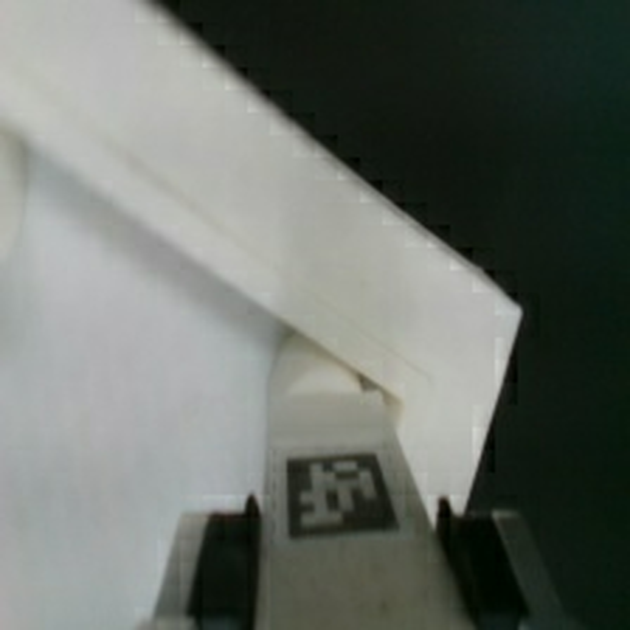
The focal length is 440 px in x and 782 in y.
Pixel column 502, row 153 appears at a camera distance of 0.150m.
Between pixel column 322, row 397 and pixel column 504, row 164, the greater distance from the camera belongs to pixel column 504, row 164.
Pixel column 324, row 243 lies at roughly 0.122m from the camera.
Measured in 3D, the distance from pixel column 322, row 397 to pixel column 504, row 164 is 0.079m.
